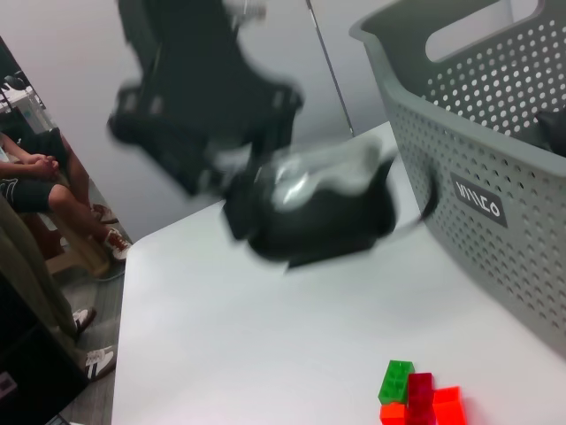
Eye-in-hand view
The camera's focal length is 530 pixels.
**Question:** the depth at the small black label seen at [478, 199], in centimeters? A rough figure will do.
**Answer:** ~33 centimeters.

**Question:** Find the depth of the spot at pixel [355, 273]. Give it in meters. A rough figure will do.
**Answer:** ~0.49 meters.

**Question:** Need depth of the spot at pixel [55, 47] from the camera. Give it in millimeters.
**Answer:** ~775 millimeters.

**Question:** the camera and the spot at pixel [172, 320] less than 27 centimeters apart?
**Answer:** Nope.

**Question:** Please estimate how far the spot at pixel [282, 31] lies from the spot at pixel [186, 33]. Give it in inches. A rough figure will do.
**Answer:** ~21 inches.

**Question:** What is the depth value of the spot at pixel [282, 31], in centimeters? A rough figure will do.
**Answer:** ~78 centimeters.

